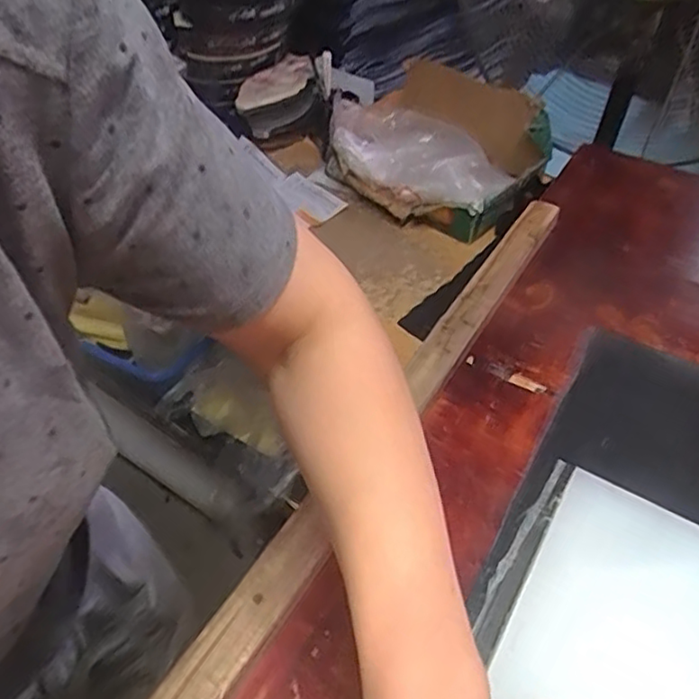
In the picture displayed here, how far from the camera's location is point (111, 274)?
0.876ft

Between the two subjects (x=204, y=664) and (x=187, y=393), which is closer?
(x=204, y=664)

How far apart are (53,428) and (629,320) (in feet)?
1.768

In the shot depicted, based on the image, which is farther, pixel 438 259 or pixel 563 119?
pixel 563 119

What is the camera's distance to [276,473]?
1.221 meters

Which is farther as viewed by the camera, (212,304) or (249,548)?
(249,548)

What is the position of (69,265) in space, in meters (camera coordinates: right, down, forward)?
(-0.110, -0.033, 0.256)

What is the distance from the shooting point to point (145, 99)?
0.226 meters

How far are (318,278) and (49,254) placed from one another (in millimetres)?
125

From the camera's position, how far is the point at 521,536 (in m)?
0.442

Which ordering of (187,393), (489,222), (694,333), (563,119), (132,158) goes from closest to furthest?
(132,158) < (694,333) < (489,222) < (187,393) < (563,119)

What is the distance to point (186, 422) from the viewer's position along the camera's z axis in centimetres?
127.9

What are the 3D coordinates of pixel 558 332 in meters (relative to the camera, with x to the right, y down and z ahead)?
(0.198, -0.016, 0.619)

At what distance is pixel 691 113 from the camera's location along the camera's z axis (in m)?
1.141

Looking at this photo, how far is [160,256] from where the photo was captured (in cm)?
26.2

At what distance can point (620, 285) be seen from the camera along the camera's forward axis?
0.664 metres

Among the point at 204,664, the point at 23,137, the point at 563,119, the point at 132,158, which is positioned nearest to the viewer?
the point at 23,137

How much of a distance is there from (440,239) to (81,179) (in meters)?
0.830

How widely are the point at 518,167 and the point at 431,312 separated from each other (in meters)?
0.333

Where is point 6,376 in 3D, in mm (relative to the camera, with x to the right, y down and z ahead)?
(-124, 10, 235)

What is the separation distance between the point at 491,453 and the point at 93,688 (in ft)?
1.282

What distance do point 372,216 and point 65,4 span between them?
866 mm

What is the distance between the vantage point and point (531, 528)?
1.445 feet
